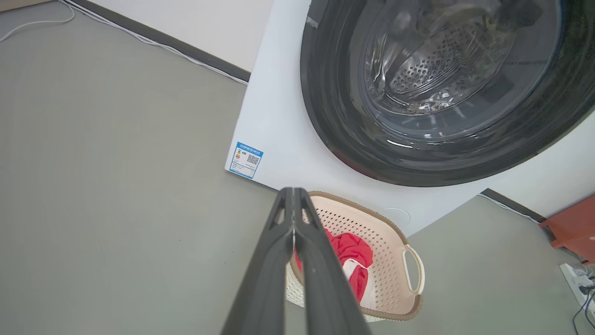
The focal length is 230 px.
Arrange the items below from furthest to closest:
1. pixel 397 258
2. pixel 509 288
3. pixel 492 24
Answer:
pixel 509 288, pixel 397 258, pixel 492 24

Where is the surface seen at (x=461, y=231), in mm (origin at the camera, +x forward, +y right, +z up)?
(966, 714, -232)

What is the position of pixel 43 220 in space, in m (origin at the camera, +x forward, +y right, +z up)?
(0.429, -0.503, -0.086)

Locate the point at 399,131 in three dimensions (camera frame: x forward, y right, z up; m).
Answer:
(0.511, 0.231, 0.104)

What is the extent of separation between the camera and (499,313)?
2.547 ft

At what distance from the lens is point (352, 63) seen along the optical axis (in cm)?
41.8

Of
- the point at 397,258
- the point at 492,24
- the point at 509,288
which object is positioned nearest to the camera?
the point at 492,24

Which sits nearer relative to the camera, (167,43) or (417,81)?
(417,81)

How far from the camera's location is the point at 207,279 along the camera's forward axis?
0.488m

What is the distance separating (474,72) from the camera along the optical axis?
1.442 feet

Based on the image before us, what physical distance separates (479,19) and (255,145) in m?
0.508

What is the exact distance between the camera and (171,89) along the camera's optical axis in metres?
0.777

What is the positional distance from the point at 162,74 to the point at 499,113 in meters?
0.986

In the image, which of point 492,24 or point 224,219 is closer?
point 492,24

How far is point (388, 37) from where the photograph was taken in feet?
1.307

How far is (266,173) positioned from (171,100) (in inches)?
16.41

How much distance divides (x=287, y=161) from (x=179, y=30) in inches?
30.32

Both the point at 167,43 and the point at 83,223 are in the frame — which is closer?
the point at 83,223

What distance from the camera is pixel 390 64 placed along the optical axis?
439 millimetres

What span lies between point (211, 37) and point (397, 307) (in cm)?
109.7

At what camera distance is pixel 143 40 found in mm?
862

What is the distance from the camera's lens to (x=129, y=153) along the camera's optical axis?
1.918 ft

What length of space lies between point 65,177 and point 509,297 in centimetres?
148.0
